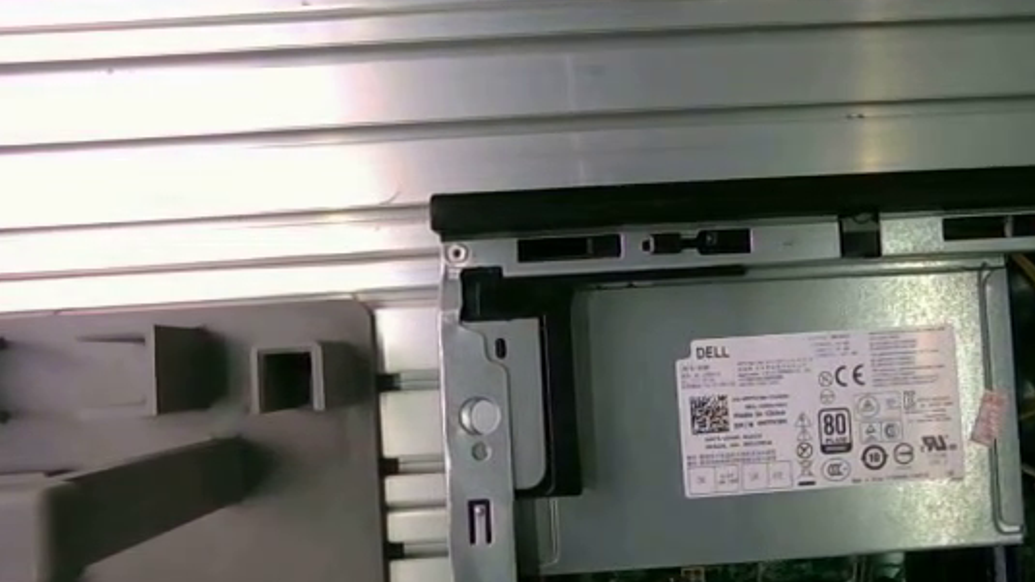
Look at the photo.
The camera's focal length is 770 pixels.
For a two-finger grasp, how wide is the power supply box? I'd estimate 7.8 centimeters.
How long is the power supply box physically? Somewhere around 11.3 centimeters.
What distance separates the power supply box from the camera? Its depth is about 20.8 centimeters.
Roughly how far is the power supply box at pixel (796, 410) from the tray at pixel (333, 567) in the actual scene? Around 24.8 centimeters, point to point.
